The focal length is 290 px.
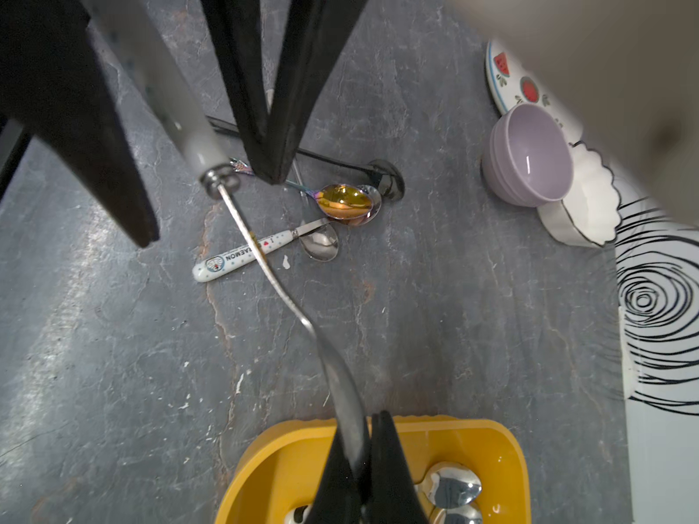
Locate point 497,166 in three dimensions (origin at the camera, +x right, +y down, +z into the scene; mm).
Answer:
(169, -101, 323)

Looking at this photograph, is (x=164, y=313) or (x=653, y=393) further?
(x=653, y=393)

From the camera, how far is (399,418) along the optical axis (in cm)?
26.7

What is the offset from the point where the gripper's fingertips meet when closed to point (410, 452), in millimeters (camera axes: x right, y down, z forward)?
(52, 117, 179)

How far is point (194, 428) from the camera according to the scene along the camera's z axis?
8.80 inches

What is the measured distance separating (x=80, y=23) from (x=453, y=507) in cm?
35.3

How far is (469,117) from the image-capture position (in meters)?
0.387

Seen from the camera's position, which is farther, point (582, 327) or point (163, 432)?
point (582, 327)

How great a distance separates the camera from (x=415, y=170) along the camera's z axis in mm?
338

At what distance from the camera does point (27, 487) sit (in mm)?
189

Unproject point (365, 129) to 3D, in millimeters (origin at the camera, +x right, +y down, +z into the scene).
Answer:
(19, -137, 323)

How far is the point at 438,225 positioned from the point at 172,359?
28.2 cm

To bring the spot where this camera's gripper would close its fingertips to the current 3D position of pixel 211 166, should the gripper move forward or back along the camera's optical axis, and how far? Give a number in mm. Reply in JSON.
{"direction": "back", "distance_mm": 20}

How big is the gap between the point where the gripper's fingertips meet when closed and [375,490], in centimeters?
3.2

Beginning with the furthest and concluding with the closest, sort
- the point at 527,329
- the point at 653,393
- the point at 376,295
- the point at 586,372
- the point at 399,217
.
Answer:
the point at 653,393 → the point at 586,372 → the point at 527,329 → the point at 399,217 → the point at 376,295

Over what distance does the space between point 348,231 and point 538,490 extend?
0.353 meters

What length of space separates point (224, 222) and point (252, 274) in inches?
1.85

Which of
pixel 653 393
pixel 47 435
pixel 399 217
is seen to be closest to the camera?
pixel 47 435

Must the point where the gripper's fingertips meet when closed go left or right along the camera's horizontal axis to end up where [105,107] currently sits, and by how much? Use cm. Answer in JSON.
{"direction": "left", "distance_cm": 5.0}

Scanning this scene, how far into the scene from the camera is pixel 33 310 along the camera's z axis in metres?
0.203

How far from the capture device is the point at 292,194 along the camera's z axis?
0.280m

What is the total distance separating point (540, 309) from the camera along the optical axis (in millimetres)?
376

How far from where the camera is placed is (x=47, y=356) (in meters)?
0.202

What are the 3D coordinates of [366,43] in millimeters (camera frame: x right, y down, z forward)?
(21, -240, 343)

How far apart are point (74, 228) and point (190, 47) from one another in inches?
6.77

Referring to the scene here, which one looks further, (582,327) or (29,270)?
(582,327)

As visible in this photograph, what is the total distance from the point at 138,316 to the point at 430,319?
259 mm
